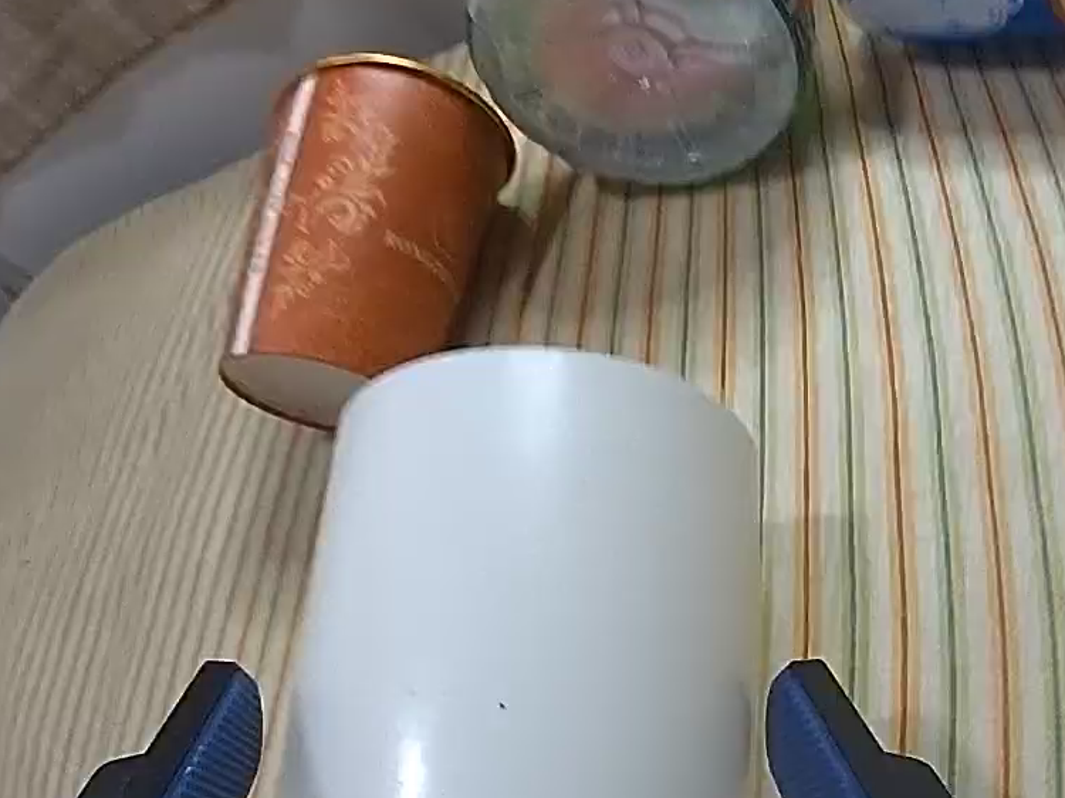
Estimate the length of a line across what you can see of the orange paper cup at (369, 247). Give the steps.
True size ≈ 5.8 cm
Opposite edges: (258, 208), (473, 285)
Apparent size = √((473 − 258)² + (285 − 208)²) = 228 px
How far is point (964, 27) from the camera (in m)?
0.173
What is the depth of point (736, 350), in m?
0.185
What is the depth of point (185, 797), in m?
0.085
